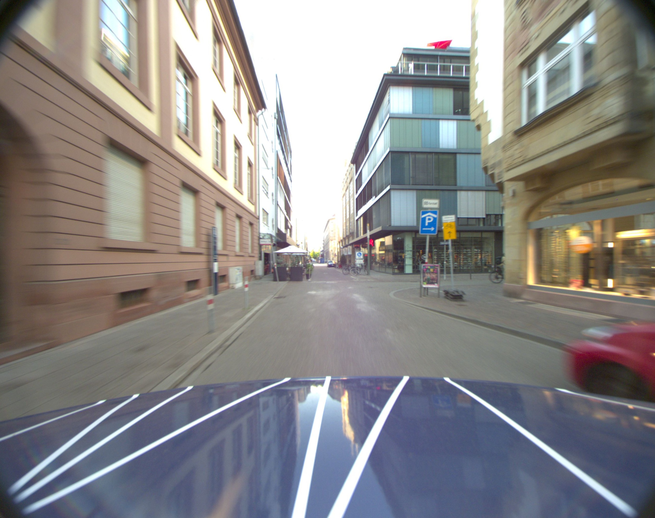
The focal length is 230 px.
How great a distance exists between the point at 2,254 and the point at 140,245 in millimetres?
2438

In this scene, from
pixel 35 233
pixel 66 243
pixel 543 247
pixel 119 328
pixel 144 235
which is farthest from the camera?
pixel 543 247

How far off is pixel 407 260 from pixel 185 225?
1736 cm

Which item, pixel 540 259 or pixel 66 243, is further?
pixel 540 259

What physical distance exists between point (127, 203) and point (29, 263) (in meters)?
2.44

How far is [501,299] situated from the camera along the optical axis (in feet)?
27.5

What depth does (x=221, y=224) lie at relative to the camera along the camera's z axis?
11.4 m

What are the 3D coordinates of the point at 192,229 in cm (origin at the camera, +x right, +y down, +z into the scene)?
(-514, -123, 869)

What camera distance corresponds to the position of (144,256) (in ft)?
19.4

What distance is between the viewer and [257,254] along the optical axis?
58.6 ft

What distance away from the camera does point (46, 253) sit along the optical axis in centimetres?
376

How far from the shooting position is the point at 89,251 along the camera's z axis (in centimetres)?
447

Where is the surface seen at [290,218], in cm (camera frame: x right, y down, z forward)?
(-716, -794, 4291)

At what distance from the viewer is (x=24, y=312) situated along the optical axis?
3.71 m

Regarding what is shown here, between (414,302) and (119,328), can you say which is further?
(414,302)

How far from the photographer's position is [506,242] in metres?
8.18

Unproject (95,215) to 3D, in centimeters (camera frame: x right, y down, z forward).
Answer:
(-467, -92, 460)

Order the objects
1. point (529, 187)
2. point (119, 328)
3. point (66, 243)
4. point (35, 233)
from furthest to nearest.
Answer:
point (529, 187)
point (119, 328)
point (66, 243)
point (35, 233)

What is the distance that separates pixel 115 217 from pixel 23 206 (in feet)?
5.41

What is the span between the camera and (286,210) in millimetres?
35849

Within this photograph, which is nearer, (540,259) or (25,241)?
(25,241)

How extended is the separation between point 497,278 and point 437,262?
737 centimetres

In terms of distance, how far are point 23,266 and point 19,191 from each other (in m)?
1.20
